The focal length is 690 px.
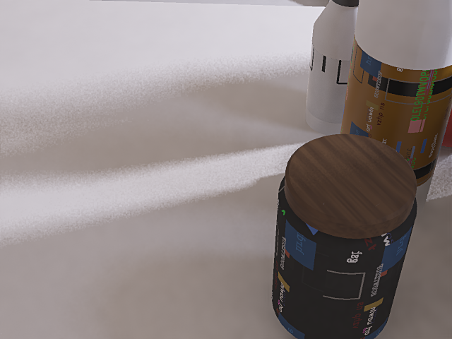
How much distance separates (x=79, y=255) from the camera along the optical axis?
1.729 ft

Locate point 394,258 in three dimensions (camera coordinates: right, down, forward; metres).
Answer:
(0.099, 0.053, 0.407)

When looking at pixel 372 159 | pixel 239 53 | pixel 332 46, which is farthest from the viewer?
pixel 239 53

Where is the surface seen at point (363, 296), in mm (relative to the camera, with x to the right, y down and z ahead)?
(83, 77, 420)

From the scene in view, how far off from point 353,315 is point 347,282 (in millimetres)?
35

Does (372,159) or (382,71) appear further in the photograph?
(382,71)

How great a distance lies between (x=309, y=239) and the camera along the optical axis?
39.5 centimetres

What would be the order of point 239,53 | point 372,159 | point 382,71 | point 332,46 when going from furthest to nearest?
point 239,53 > point 332,46 > point 382,71 > point 372,159

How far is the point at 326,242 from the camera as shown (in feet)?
1.284

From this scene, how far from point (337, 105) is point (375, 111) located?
0.126 m

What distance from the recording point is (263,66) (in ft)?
2.311

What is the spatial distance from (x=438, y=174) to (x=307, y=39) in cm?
22.9

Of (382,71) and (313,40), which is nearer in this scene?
(382,71)

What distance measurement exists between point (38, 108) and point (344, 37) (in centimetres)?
29.5

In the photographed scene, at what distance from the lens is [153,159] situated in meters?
0.604

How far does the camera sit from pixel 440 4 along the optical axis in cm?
41.4

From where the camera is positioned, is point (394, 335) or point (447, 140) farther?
point (447, 140)

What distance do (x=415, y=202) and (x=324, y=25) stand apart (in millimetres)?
205

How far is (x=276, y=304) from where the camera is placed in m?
0.471

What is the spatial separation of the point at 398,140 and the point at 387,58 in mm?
67

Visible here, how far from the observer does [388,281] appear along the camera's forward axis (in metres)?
0.422

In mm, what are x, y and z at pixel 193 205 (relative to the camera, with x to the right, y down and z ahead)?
(-27, 29, 564)

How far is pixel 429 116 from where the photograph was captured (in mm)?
472
